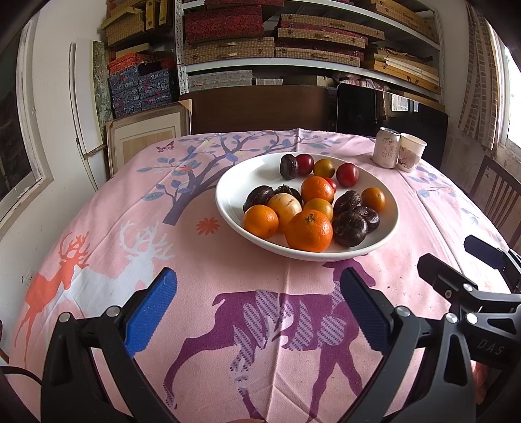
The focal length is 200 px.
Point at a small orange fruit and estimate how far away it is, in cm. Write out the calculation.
Position in the image: (310, 231)
Opposite edges: (286, 226), (332, 234)
Span in pixels = sqrt((332 - 286)**2 + (234 - 226)**2) = 47 px
True span ~ 4.4 cm
Distance from the camera = focal length * true span / span in pixels = 200 * 4.4 / 47 = 18.7 cm
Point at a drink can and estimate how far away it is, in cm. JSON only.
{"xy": [387, 138], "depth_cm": 36.0}
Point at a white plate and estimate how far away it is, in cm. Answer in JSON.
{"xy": [254, 172], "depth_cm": 33.0}
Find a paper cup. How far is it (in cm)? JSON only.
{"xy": [411, 146], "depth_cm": 33.9}
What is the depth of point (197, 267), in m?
0.203
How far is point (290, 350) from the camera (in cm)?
13.3
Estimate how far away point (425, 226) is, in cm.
23.4
